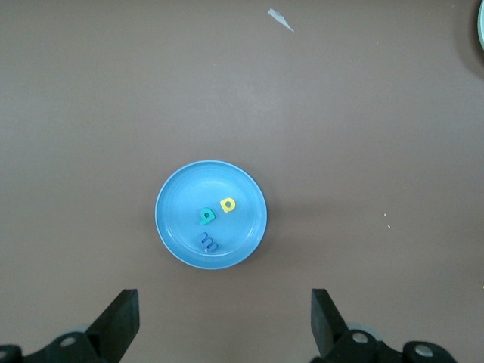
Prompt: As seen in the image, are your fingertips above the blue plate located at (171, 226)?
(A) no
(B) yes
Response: A

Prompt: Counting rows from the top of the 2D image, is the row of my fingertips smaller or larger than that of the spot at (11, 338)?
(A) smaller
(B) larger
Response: A

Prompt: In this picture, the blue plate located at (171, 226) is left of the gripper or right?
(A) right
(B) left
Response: B

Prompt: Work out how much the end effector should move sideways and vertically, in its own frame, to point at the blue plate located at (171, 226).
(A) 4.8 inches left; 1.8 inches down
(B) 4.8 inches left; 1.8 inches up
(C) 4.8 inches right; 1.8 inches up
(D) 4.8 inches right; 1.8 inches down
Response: A

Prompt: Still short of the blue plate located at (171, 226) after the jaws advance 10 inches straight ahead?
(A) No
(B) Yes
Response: B

